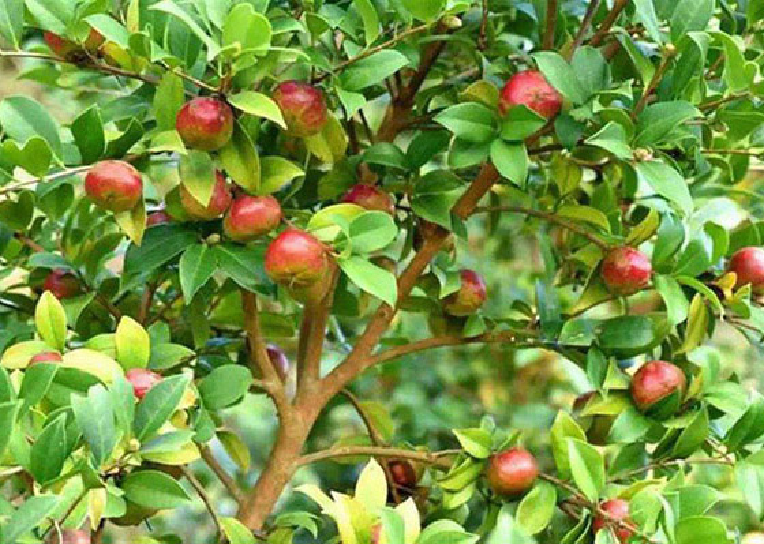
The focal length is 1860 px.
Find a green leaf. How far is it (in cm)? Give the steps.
Position in the image: (96, 423)
Edge pixels: (90, 389), (104, 461)
Size in the image = √((104 - 90)² + (461 - 389)²) = 73 px
Actual size ≈ 4.0 cm
Distance from the camera = focal length × actual size / size in the image = 1860 × 4.0 / 73 = 101.9 cm
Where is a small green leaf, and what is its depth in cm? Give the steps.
Position in the image: (51, 321)
Edge pixels: (45, 292), (57, 349)
Size in the image = √((57 - 45)² + (349 - 292)²) = 58 px
Actual size ≈ 3.6 cm
Distance from the camera = focal length × actual size / size in the image = 1860 × 3.6 / 58 = 115.4 cm
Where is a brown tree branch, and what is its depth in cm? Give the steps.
Position in the image: (381, 453)
Edge pixels: (300, 457), (460, 451)
Size in the image = √((460 - 300)² + (457 - 451)²) = 160 px
Actual size ≈ 10.7 cm
Distance from the camera = focal length × actual size / size in the image = 1860 × 10.7 / 160 = 124.4 cm
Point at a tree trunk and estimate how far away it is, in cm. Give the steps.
Position in the image: (277, 469)
Edge pixels: (248, 526), (304, 413)
Size in the image = √((304 - 248)² + (526 - 413)²) = 126 px
Actual size ≈ 8.7 cm
Distance from the camera = focal length × actual size / size in the image = 1860 × 8.7 / 126 = 128.4 cm
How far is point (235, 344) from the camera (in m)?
1.328
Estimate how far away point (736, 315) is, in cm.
122.8
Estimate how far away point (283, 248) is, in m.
1.114
